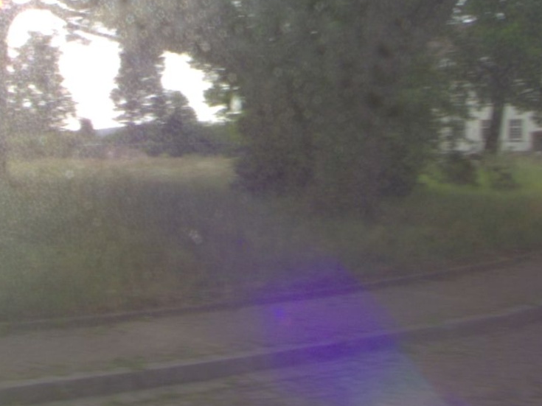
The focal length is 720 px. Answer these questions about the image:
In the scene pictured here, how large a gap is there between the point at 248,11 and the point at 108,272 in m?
6.62

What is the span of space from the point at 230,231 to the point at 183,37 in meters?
4.01

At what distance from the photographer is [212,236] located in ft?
33.3

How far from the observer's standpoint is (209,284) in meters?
7.32

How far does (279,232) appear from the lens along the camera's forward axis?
9.83 meters

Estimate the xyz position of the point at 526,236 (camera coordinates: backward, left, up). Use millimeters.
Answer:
(-11756, -3833, -473)

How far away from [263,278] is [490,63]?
1148 inches

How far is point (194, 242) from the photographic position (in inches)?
371

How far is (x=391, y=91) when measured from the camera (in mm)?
12317

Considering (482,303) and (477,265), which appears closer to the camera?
(482,303)

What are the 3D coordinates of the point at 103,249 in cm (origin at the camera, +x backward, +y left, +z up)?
(-839, 198, -53)

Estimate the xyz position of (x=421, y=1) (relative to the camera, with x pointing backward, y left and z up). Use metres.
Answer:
(-12.71, -2.53, 3.33)

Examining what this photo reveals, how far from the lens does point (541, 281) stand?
29.1 feet

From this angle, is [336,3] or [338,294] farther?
[336,3]

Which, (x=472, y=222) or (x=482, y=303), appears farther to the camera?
(x=472, y=222)

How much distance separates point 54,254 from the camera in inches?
323

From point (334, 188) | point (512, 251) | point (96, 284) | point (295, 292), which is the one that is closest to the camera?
point (96, 284)

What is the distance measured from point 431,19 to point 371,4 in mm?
1444

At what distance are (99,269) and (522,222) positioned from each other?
27.7 feet

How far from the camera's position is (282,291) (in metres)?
7.46

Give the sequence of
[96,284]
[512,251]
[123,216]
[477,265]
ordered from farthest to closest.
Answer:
1. [123,216]
2. [512,251]
3. [477,265]
4. [96,284]

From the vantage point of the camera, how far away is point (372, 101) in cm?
1220

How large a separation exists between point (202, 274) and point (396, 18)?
240 inches
